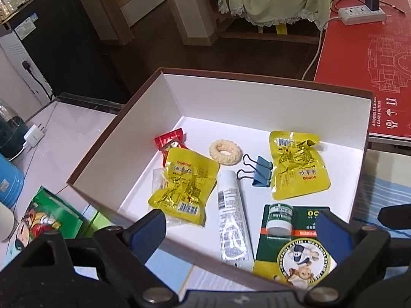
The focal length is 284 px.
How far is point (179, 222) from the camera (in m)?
0.385
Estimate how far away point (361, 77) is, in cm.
63.9
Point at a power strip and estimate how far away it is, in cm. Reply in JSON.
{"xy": [362, 14], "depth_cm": 78.1}
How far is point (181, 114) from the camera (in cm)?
53.0
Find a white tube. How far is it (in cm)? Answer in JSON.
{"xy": [232, 218], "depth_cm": 35.9}
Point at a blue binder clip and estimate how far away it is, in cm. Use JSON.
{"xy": [260, 171], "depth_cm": 41.0}
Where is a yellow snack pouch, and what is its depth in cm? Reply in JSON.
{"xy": [185, 188], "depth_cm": 39.3}
